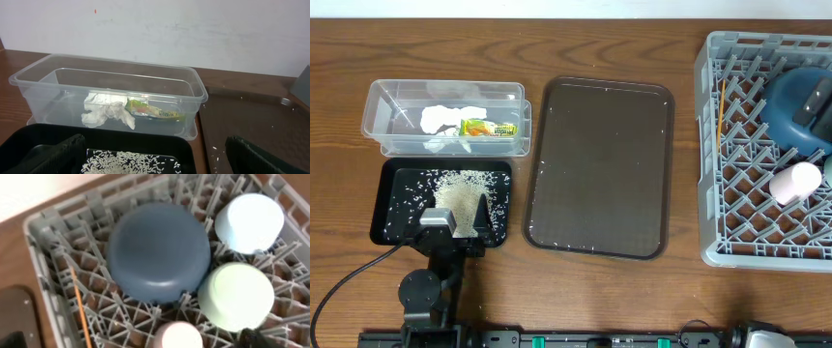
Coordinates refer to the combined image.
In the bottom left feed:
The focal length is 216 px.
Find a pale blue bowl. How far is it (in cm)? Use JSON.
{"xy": [249, 221], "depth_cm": 37.7}
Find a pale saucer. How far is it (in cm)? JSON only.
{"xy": [235, 295], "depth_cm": 33.2}
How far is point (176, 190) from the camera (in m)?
0.492
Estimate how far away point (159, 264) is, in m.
0.357
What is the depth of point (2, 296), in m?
0.472
